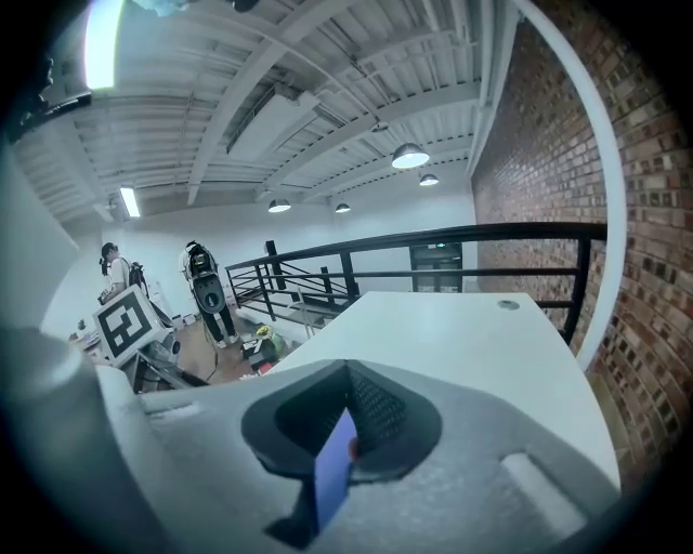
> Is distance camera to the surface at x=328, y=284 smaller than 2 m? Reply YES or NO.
NO.
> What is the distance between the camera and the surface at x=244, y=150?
Looks like 1.85 m.
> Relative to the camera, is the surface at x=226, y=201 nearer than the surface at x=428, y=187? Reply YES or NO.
YES.
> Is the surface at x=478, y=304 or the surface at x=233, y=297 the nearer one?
the surface at x=478, y=304
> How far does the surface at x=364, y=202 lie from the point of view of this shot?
Estimated at 6.25 m.
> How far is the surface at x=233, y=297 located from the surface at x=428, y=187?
Roughly 6.96 m.
